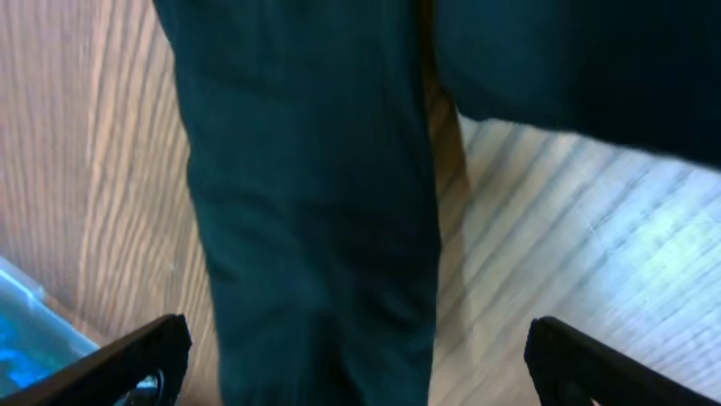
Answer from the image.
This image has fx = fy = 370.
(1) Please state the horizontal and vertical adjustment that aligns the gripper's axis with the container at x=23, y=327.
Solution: 269 millimetres left, then 141 millimetres down
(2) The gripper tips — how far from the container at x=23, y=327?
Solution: Approx. 338 millimetres
